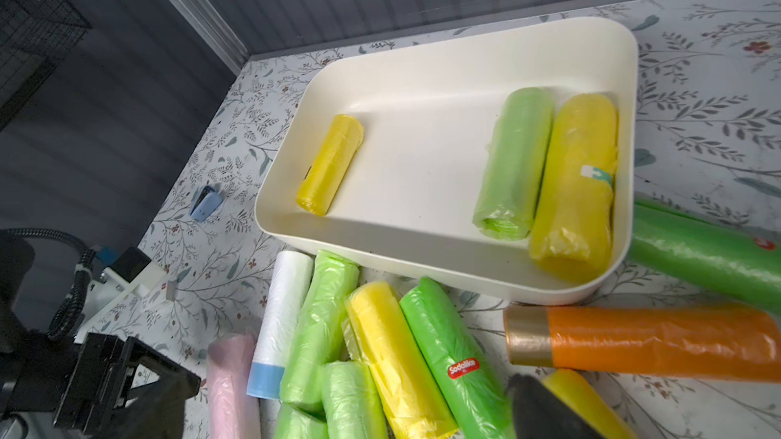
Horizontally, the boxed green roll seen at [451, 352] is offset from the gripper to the right.
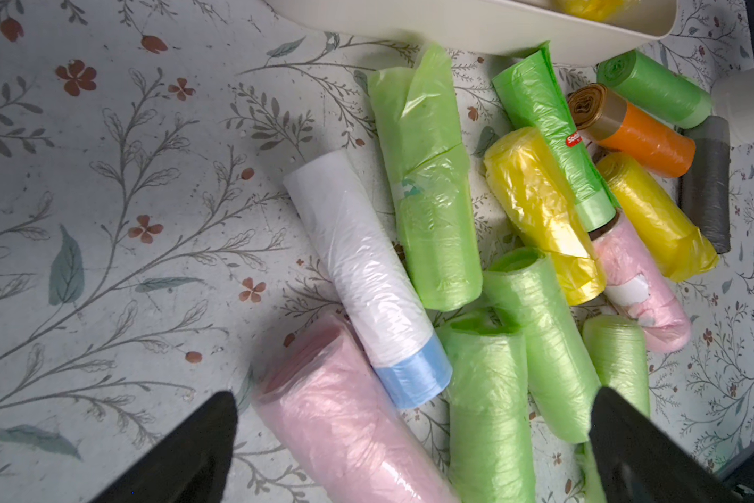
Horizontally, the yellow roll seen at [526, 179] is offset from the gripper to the right.
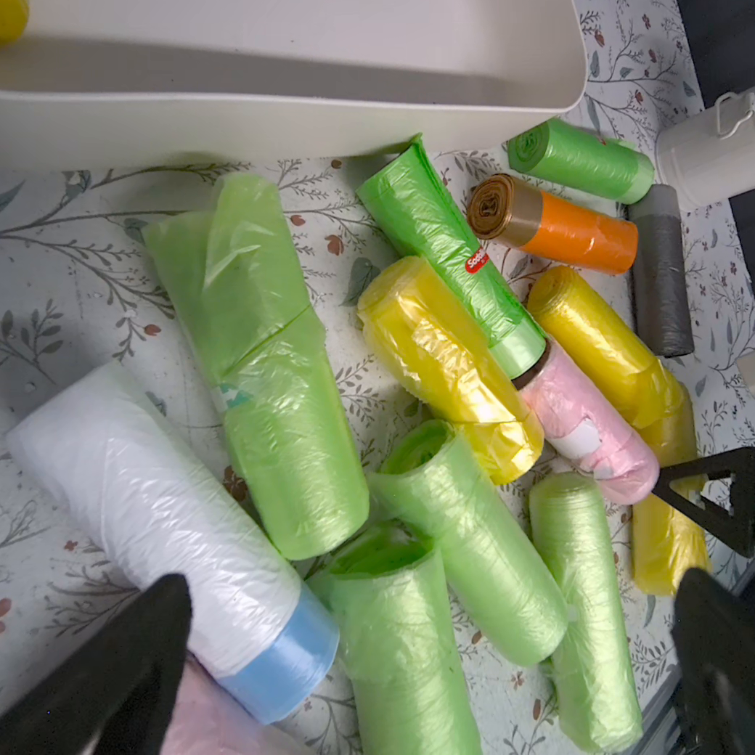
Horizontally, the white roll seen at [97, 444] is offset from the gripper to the left.
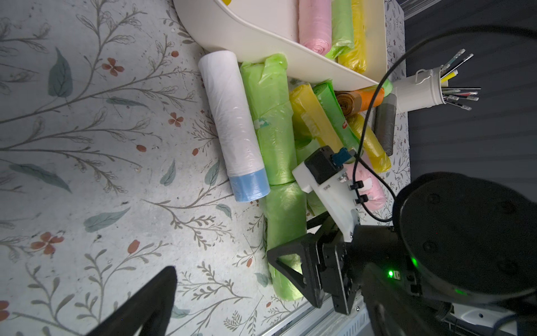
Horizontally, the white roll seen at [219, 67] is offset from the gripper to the left.
